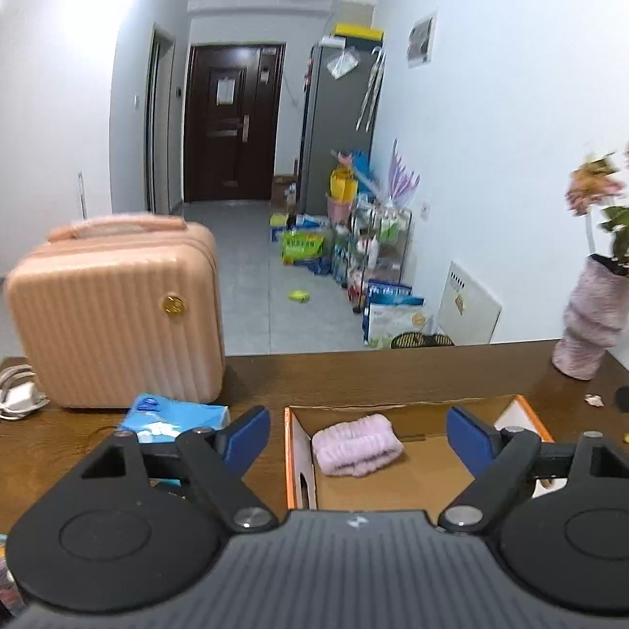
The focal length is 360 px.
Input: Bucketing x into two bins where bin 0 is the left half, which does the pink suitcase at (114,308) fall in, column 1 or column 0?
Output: column 0
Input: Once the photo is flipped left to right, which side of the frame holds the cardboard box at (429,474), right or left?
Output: left
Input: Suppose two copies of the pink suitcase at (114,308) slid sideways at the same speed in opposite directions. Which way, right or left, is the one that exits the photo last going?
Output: right
